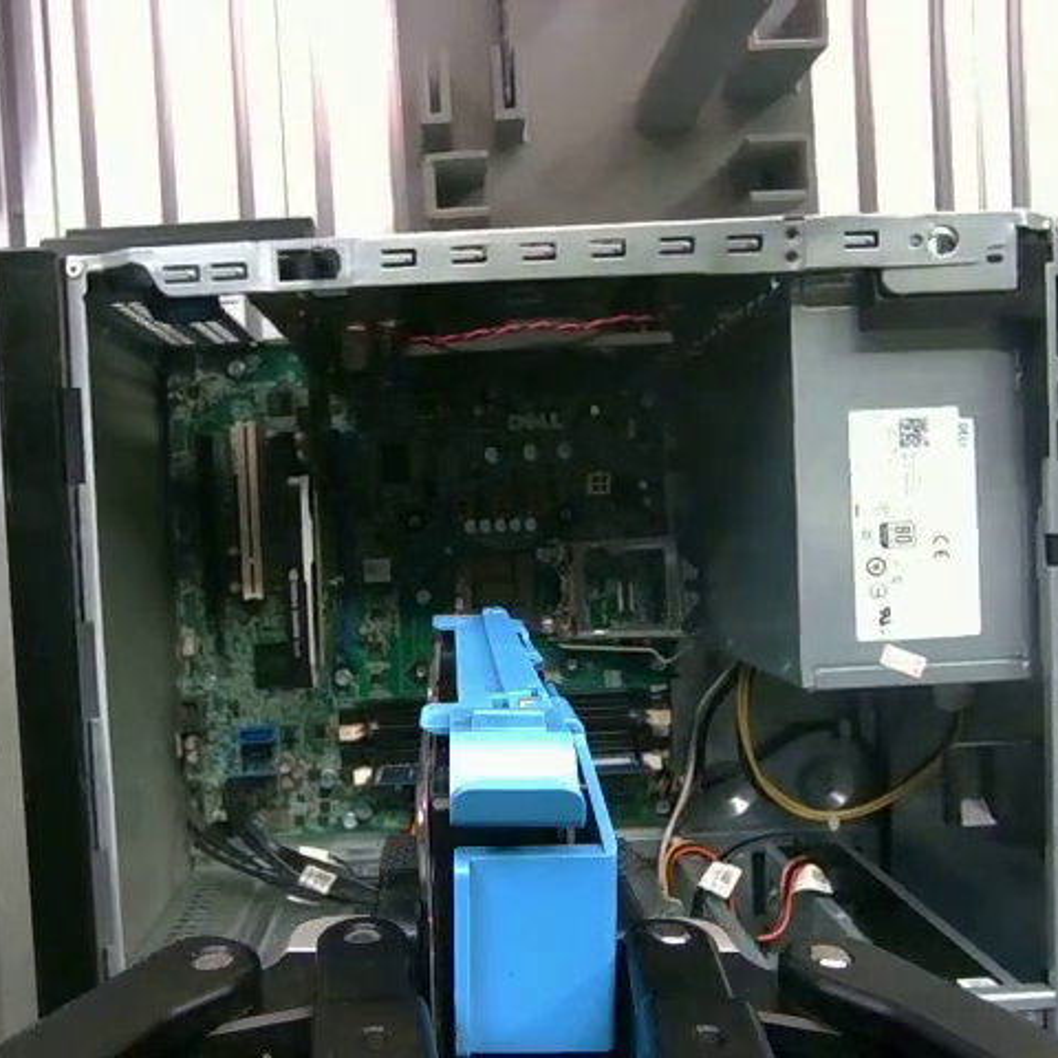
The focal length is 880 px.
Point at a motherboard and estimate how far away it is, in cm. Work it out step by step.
Location: (369, 505)
Endpoints: (180, 590), (689, 580)
Size in the image = √((689 − 180)² + (590 − 580)²) = 509 px
Real size ≈ 24.7 cm
Depth = focal length × real size ÷ size in the image = 880 × 24.7 ÷ 509 = 42.7 cm
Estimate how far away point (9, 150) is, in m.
0.45
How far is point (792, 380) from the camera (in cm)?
29.2
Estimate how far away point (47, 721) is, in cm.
27.8
